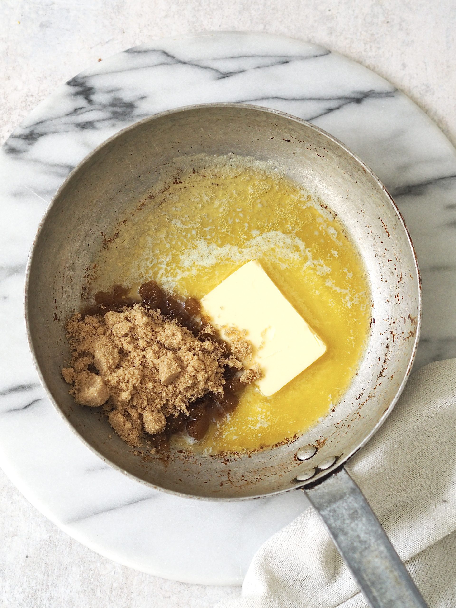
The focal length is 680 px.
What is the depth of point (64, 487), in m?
0.38
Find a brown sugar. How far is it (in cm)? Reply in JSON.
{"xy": [146, 368], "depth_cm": 36.7}
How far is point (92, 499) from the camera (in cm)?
37.5
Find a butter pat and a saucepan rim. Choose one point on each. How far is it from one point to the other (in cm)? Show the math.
Butter pat: pixel (264, 325), depth ≈ 38.4 cm
Saucepan rim: pixel (157, 118), depth ≈ 36.0 cm
Gap in the image plane ≈ 12.5 cm
Depth gap = 38.4 − 36.0 = 2.4 cm
Straight-line distance = √(gap in the image plane² + depth gap²) = √(12.5² + 2.4²) = 12.7 cm
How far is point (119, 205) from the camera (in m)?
0.40
